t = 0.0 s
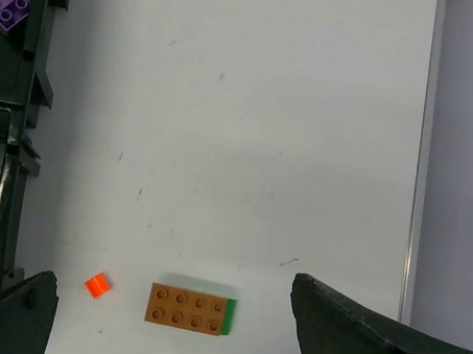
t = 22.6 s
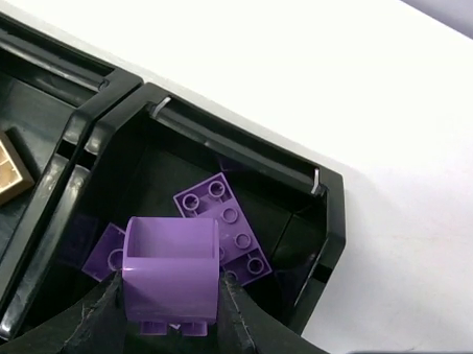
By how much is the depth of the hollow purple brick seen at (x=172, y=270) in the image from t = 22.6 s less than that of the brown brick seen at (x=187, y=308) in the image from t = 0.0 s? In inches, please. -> 7.9 in.
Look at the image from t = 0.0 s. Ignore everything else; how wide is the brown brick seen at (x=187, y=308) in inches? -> 1.2 in.
